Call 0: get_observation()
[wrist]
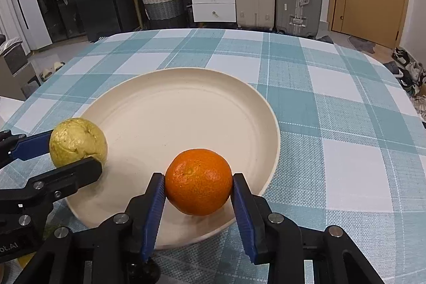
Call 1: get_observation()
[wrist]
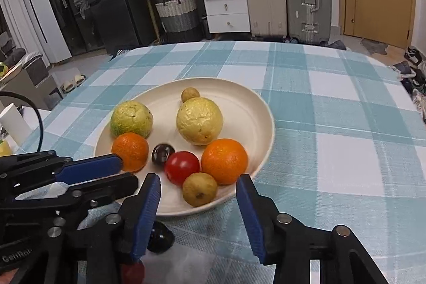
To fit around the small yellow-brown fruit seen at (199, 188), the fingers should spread 2.8 cm.
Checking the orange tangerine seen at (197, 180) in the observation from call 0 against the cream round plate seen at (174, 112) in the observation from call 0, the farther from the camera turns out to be the cream round plate.
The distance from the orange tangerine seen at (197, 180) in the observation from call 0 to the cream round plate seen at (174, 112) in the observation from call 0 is 12.0 cm.
